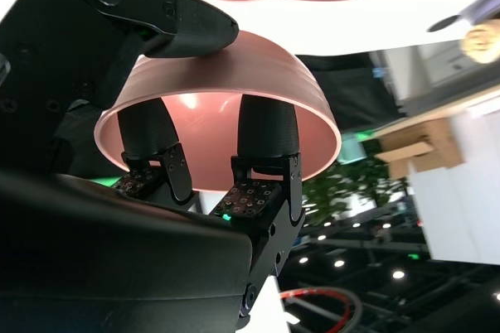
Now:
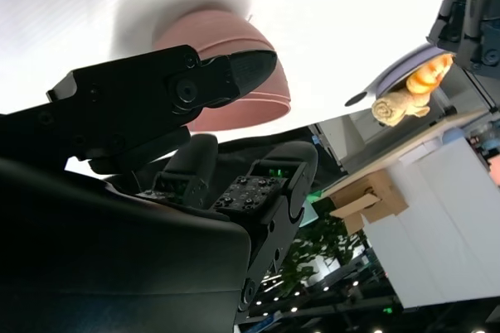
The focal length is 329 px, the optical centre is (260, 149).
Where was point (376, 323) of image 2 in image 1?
[398, 265]
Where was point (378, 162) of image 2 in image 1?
[442, 110]
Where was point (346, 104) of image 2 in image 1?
[428, 30]
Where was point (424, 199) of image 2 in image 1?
[484, 156]
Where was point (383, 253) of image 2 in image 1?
[424, 203]
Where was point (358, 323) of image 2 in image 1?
[381, 261]
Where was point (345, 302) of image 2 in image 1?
[372, 241]
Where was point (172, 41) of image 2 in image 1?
out of view
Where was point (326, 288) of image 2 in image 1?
[356, 225]
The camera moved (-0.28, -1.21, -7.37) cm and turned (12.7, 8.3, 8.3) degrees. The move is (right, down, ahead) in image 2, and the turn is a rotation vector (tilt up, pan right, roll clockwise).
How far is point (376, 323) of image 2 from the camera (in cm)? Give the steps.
Match in image 1: (398, 265)
Lens distortion: small
Without the rotation = (398, 265) rotated by (-12.7, -8.3, -8.3) degrees = (377, 326)
Shift in y = 326 − 323 = 3 px, too small to triangulate
Depth by eye ≈ 433.0 cm
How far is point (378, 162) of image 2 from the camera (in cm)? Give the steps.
Match in image 1: (442, 110)
Lens distortion: small
Without the rotation = (442, 110) rotated by (-12.7, -8.3, -8.3) degrees = (381, 162)
Shift in x = 381 − 378 = 3 px, too small to triangulate
Depth by eye ≈ 210.8 cm
